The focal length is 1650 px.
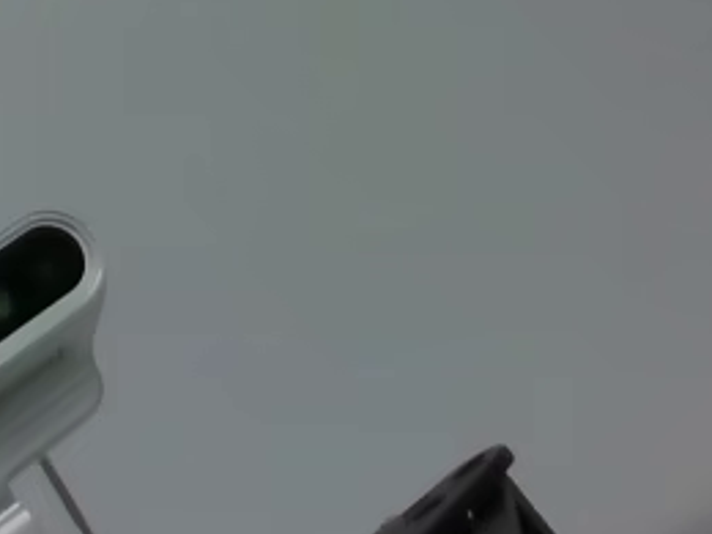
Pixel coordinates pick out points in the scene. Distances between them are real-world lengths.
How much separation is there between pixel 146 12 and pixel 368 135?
0.409ft

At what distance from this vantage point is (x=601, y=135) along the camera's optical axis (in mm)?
843

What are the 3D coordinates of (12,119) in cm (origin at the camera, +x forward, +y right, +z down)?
(76.6, -16.1, -6.9)

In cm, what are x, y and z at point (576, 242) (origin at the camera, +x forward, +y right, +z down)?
(84.4, 10.9, -1.3)

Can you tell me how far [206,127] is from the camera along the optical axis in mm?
791

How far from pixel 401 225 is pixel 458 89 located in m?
0.074

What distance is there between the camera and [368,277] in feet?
2.683

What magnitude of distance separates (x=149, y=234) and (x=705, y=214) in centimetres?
28.3

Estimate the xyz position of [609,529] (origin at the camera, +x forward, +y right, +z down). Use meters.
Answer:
(0.856, 0.125, 0.130)

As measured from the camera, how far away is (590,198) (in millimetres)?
844

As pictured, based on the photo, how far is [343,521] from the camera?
0.823 metres

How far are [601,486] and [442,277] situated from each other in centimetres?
13.2

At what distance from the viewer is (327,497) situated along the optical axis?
0.820 m

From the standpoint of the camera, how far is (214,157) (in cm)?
79.3

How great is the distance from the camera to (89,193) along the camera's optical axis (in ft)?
2.555

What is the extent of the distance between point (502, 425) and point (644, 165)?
14.9cm

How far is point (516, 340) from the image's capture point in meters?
0.839

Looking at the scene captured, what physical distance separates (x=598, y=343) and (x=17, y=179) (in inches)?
11.85
